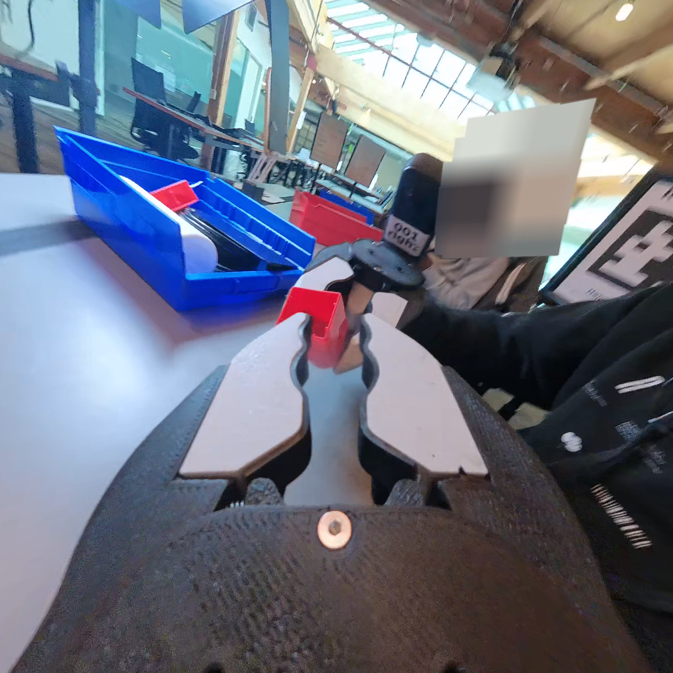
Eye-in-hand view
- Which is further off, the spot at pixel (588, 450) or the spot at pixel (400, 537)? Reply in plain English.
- It would be the spot at pixel (588, 450).
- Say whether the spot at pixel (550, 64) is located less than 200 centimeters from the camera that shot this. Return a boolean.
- False
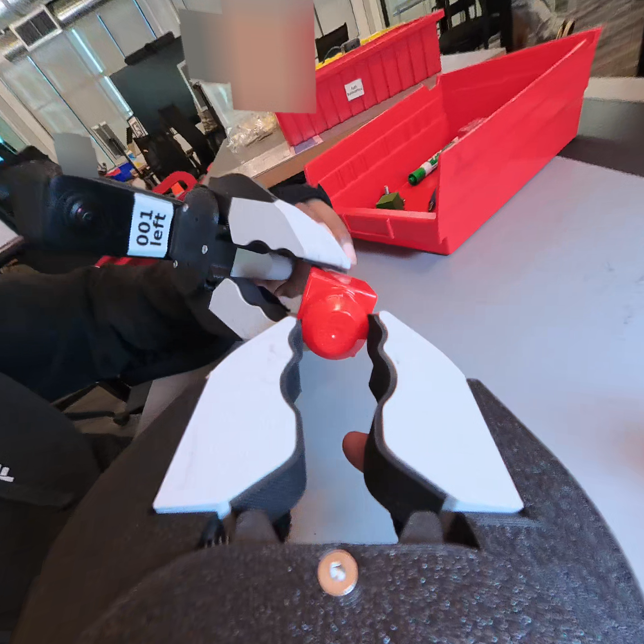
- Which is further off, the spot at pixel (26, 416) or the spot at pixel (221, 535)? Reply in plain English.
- It would be the spot at pixel (26, 416).
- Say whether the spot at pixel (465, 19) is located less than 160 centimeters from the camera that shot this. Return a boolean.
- False
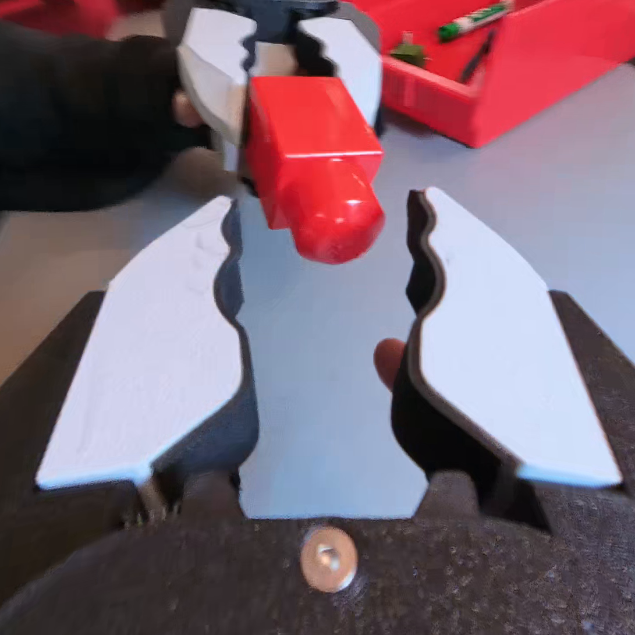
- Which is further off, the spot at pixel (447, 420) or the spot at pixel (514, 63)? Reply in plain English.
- It would be the spot at pixel (514, 63).
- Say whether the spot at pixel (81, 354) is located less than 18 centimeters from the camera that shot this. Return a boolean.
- True
